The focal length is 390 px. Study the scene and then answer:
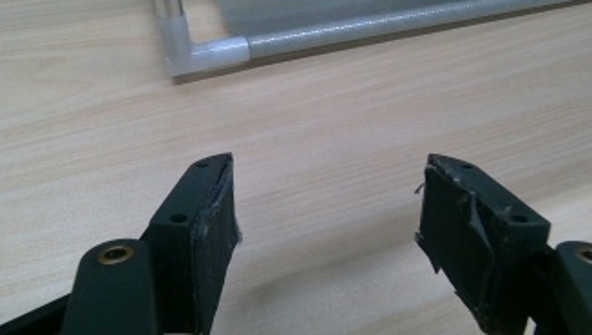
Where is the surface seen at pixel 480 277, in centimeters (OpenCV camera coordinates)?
(3.6, 2.2, 7.7)

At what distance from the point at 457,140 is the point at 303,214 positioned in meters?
0.07

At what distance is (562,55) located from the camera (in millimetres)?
201

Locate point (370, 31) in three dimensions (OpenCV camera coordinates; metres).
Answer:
(0.037, -0.069, 0.198)

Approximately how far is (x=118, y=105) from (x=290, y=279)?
4.07 inches

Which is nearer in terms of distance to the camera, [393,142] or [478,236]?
[478,236]

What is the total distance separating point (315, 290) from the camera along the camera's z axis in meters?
0.12

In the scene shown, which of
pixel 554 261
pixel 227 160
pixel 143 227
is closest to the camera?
pixel 554 261

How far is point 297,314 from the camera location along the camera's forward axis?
11.6 centimetres

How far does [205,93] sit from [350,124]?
0.210 ft

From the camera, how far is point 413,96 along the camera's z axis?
0.17 meters

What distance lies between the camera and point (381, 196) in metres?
0.14

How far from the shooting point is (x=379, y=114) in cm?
16.7

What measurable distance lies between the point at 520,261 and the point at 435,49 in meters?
0.15

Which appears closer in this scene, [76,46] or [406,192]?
[406,192]

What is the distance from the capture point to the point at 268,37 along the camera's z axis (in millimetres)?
182

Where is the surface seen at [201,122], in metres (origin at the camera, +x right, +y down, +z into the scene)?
(-0.038, -0.019, 0.160)

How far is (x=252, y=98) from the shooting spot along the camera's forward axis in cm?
17.0

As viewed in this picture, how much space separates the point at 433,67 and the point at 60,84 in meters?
0.17

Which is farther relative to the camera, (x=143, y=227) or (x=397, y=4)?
(x=397, y=4)

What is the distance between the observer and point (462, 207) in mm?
84

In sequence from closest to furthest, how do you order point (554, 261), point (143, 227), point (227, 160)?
point (554, 261), point (227, 160), point (143, 227)

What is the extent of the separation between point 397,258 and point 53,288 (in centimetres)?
10.6
